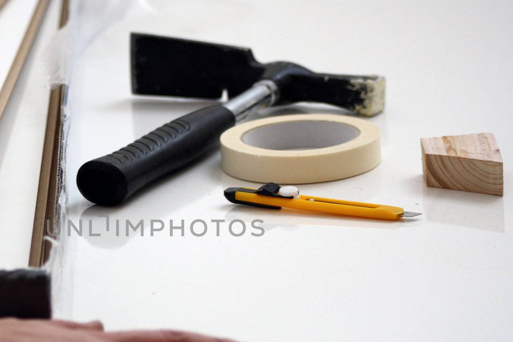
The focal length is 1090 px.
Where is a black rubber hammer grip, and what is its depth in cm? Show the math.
Location: (153, 155)
Opposite edges: (82, 193), (232, 114)
Size in pixels = sqrt((232 - 82)**2 + (193 - 114)**2) = 170 px
Actual size ~ 10.9 cm
Depth = focal length * actual size / size in pixels = 1090 * 10.9 / 170 = 69.9 cm
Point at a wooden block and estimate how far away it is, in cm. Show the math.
Location: (464, 163)
Opposite edges: (422, 156), (503, 171)
Size in pixels = sqrt((503 - 422)**2 + (171 - 156)**2) = 82 px
Actual size ~ 5.2 cm
Depth = focal length * actual size / size in pixels = 1090 * 5.2 / 82 = 69.1 cm
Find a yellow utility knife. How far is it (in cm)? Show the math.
Location: (311, 202)
Opposite edges: (225, 191), (420, 214)
Size in pixels = sqrt((420 - 225)**2 + (214 - 191)**2) = 196 px
Actual size ~ 12.1 cm
Depth = focal length * actual size / size in pixels = 1090 * 12.1 / 196 = 67.3 cm
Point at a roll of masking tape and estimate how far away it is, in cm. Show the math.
Location: (300, 148)
Opposite edges: (223, 152), (379, 145)
Size in pixels = sqrt((379 - 223)**2 + (152 - 145)**2) = 156 px
Actual size ~ 10.5 cm
Depth = focal length * actual size / size in pixels = 1090 * 10.5 / 156 = 73.4 cm
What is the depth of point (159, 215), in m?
0.680
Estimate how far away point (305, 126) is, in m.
0.765
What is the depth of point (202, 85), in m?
0.902
